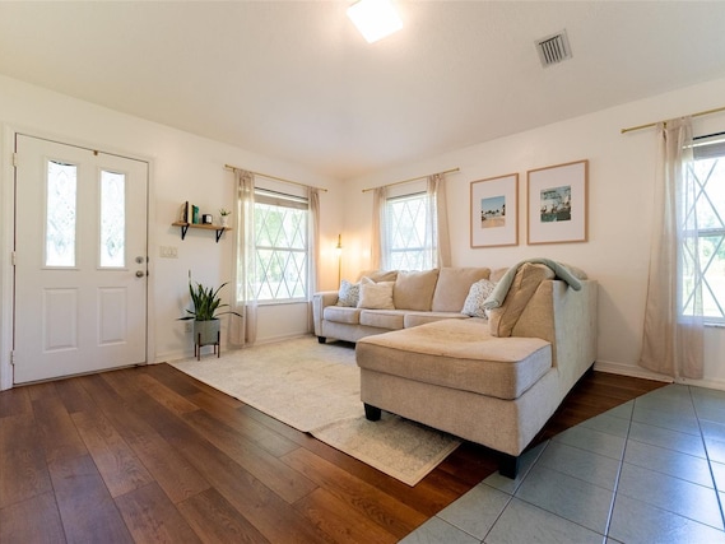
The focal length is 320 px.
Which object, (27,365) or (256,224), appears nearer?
(27,365)

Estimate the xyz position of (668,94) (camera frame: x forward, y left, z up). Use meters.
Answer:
(2.68, -2.57, 1.49)

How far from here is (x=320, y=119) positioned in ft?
10.4

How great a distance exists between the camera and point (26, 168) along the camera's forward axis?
8.45ft

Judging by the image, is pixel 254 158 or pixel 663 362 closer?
pixel 663 362

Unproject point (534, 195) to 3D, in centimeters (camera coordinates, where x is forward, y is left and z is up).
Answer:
(336, -181, 80)

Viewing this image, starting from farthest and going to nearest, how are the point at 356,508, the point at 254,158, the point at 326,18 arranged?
1. the point at 254,158
2. the point at 326,18
3. the point at 356,508

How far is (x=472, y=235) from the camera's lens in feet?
12.6

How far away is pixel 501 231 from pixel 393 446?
2778 millimetres

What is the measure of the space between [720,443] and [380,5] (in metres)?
2.96

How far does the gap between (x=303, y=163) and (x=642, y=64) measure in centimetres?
358

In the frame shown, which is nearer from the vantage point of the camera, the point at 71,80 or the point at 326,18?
the point at 326,18

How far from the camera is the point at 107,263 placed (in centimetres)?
296

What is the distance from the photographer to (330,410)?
205cm

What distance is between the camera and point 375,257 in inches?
183

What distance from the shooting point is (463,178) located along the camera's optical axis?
3.91m

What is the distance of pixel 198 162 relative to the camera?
358cm

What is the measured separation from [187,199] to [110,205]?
0.70 m

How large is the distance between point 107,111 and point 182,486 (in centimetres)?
332

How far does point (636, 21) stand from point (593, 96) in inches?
33.9

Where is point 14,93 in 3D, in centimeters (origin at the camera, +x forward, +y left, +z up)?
(254, 278, 142)

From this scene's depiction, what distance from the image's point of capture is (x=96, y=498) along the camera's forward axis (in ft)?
4.12

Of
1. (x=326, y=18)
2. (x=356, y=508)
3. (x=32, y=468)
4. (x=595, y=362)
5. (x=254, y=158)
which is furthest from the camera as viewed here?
(x=254, y=158)
